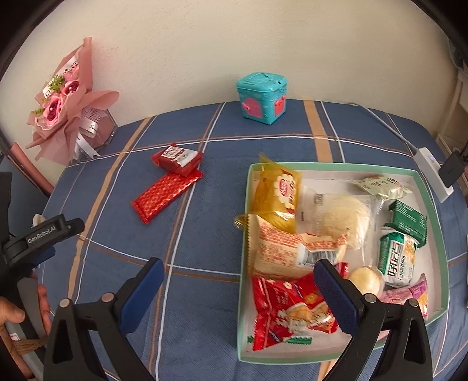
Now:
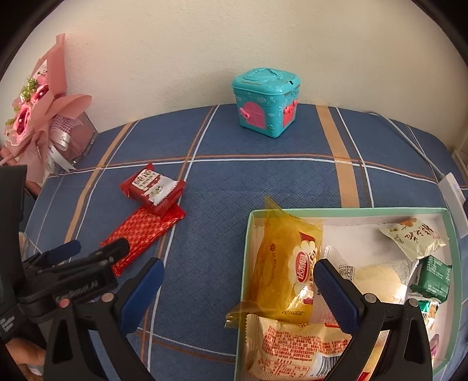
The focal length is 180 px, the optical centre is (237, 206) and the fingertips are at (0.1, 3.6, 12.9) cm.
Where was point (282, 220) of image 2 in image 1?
[273, 166]
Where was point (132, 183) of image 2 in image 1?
[162, 155]
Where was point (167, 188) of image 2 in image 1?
[190, 155]
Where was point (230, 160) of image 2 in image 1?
[235, 139]
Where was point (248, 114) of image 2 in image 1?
[249, 107]
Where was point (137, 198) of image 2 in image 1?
[165, 166]
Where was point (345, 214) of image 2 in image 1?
[320, 168]
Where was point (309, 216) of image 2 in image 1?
[292, 167]
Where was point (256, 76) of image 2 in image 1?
[253, 78]
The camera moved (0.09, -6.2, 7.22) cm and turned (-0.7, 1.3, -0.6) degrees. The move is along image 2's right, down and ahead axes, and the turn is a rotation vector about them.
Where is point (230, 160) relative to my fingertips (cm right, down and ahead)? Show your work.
Same point in image 1: (235, 139)
Lens distortion: too large to triangulate
Estimated depth: about 23.2 cm
Right of the camera = (x - centre x) * depth / focal length = (230 - 237) * 23.2 / 180 = -0.9 cm
Down from the camera = (y - centre y) * depth / focal length = (160 - 206) * 23.2 / 180 = -5.9 cm
Offset = (right, down, depth) - fingertips = (-0.9, -5.9, 23.2) - (0.1, 3.6, 12.9) = (-1.0, -9.5, 10.3) cm
Between the fingers? no
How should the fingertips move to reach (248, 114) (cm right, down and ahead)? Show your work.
Same point in image 1: (249, 107)
Lens distortion: too large to triangulate
Estimated depth: about 23.5 cm
Right of the camera: about 1.7 cm
Down from the camera: about -13.1 cm
Offset = (right, down, depth) - fingertips = (1.7, -13.1, 23.5) - (0.1, 3.6, 12.9) = (1.6, -16.7, 10.6) cm
Between the fingers? no
